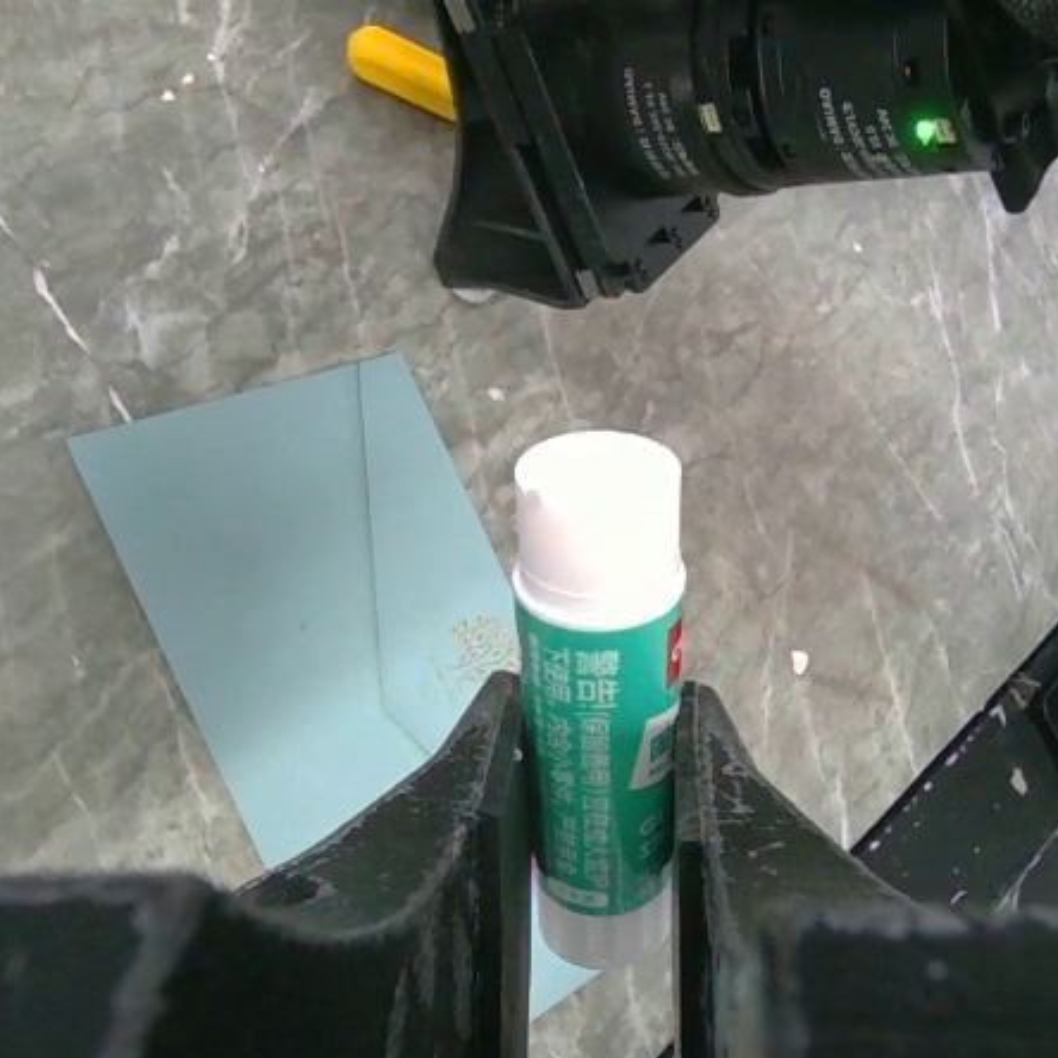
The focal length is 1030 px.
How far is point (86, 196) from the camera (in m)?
0.320
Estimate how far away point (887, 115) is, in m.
0.227
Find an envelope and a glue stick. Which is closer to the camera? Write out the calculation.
Envelope: at (279, 499), depth ≈ 32.5 cm
Glue stick: at (596, 477), depth ≈ 10.3 cm
Comparison: 10.3 < 32.5
Answer: glue stick
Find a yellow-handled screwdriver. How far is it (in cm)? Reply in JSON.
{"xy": [391, 60], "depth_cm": 37.5}
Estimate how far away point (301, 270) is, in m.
0.351
